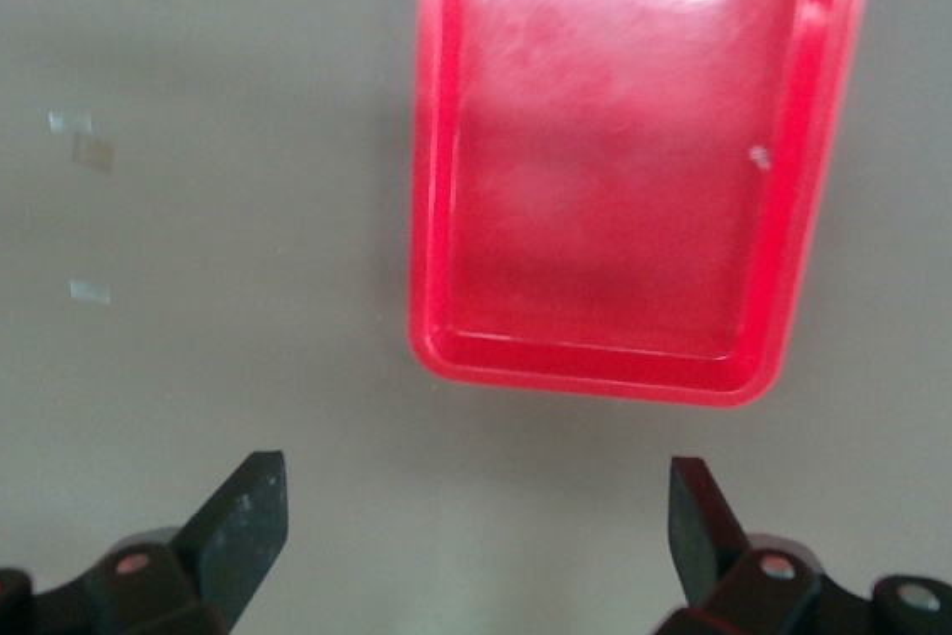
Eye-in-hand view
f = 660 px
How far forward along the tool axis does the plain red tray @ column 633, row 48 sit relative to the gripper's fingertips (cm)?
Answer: Approximately 28.1 cm
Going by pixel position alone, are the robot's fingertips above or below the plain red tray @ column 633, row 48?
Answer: Below
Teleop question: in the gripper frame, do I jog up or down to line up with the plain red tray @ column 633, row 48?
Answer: Up
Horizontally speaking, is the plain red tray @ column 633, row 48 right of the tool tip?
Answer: Yep
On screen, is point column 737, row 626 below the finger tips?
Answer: Yep
